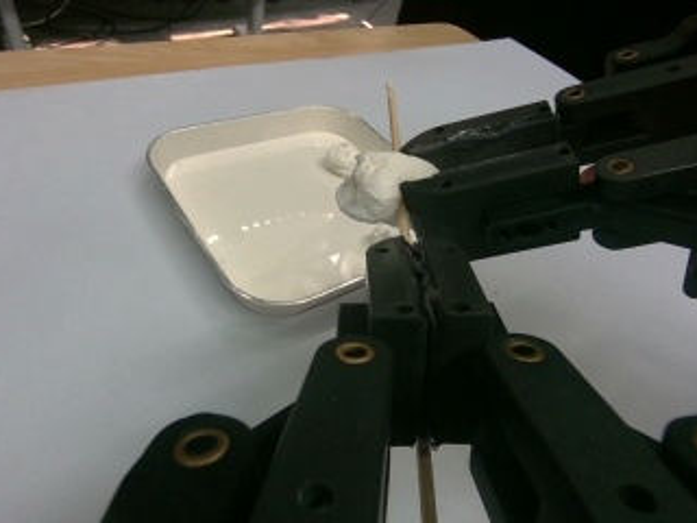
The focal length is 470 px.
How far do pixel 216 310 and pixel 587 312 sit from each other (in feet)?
0.69

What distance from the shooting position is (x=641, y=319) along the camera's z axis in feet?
0.92

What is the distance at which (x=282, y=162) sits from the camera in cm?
31.8

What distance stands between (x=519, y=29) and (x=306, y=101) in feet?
2.97

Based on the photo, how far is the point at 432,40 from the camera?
58.4 centimetres

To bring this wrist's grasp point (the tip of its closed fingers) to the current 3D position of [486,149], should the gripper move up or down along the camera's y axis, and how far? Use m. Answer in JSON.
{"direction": "up", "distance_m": 0.039}

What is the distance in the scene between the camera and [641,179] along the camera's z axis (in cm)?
9.7

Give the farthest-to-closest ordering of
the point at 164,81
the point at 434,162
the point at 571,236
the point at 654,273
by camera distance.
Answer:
the point at 164,81, the point at 654,273, the point at 434,162, the point at 571,236

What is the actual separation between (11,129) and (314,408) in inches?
12.78

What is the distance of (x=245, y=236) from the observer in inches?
10.47

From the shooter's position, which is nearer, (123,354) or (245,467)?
(245,467)

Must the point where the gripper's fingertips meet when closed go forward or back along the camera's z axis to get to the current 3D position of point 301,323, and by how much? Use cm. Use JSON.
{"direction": "forward", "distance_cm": 12.2}

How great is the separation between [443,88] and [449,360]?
42.1 cm

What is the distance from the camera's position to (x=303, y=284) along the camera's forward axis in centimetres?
25.0

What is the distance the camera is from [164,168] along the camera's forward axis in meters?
0.29

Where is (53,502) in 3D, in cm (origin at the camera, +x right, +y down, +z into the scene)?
(-10.1, 8.3, 16.5)

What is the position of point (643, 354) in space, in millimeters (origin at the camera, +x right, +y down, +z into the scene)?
(169, 53, 262)

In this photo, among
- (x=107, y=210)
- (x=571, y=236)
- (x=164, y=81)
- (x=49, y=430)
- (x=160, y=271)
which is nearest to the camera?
(x=571, y=236)

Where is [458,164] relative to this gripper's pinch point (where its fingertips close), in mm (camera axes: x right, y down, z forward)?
(17, -35, 20)

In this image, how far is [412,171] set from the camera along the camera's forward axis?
4.73 inches

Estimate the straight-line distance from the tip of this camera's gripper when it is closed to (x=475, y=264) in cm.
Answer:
18.6

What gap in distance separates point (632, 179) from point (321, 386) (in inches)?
3.13

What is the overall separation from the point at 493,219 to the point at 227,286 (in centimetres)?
14.3

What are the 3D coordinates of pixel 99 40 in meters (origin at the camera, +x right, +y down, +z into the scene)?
(-0.855, -0.759, 1.644)

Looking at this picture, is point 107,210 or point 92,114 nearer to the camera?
point 107,210

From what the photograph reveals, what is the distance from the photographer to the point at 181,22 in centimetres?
185.6

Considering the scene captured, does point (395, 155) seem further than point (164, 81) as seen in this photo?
No
